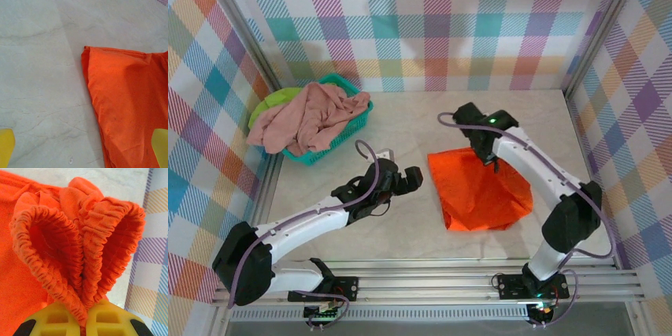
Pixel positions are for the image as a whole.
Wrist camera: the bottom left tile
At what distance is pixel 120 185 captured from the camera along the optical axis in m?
0.405

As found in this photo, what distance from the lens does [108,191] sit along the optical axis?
37.8 cm

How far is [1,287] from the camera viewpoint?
0.243m

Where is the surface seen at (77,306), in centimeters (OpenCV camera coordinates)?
(-0.3, 2.5, 6.3)

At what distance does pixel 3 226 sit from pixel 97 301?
0.229 metres

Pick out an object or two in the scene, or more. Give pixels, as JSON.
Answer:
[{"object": "bunched elastic waistband", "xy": [74, 245]}]

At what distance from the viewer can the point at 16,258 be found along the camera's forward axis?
0.821 feet

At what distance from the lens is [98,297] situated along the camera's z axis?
77mm

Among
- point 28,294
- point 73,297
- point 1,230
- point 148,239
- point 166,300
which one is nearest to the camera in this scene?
point 73,297

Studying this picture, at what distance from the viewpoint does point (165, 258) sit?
0.438 metres

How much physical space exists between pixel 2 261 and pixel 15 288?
0.185 feet

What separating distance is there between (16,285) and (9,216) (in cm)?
12.7

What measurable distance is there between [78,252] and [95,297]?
0.089 ft

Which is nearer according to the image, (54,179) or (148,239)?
(54,179)

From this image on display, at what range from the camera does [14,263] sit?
0.250 m

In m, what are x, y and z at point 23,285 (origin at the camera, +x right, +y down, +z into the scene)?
(-0.118, 0.065, 0.263)

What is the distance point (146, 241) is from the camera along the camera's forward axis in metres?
0.493

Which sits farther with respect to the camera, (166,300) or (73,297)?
(166,300)
